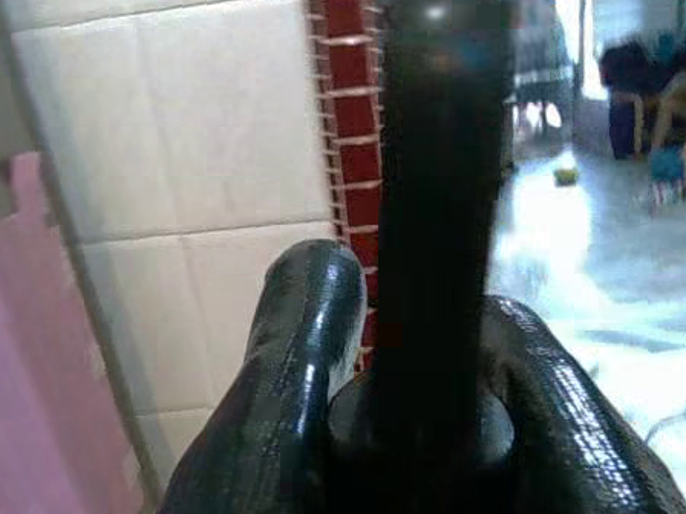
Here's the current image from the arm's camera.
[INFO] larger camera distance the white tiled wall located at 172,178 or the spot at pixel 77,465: white tiled wall located at 172,178
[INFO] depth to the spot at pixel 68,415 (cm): 62
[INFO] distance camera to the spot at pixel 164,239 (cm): 74
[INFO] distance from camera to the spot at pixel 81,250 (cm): 76
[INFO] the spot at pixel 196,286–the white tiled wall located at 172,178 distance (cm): 13
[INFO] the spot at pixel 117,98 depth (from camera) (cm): 69
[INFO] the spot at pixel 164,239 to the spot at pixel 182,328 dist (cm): 12
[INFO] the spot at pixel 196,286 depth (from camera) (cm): 76
